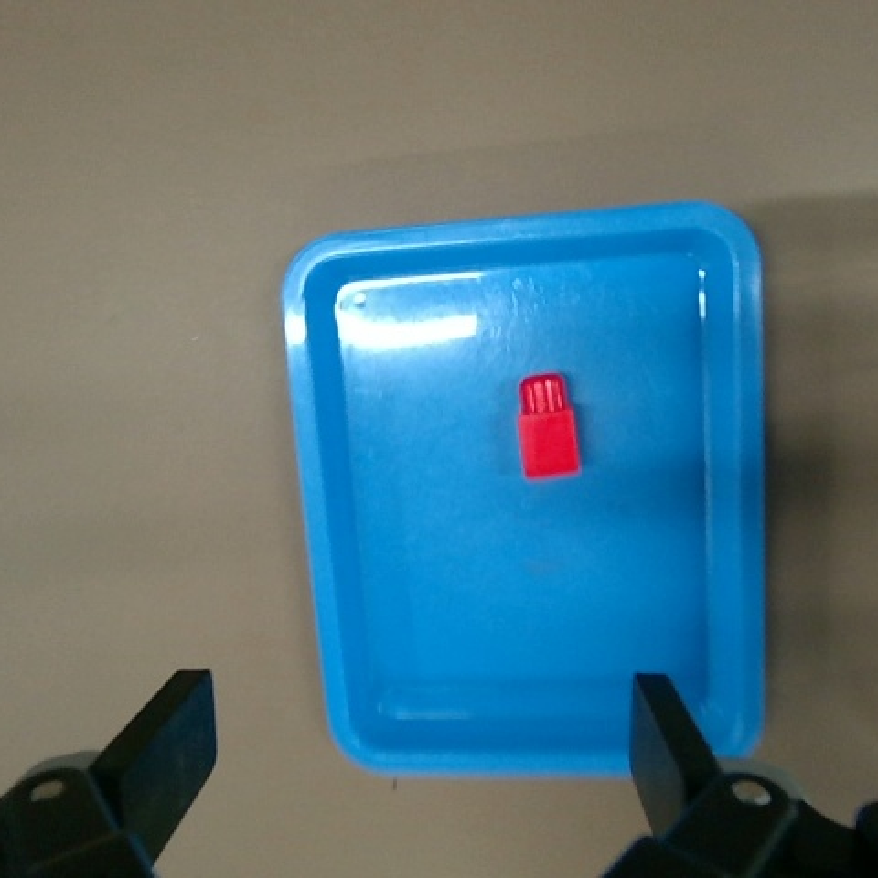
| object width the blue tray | 0.26 meters. |
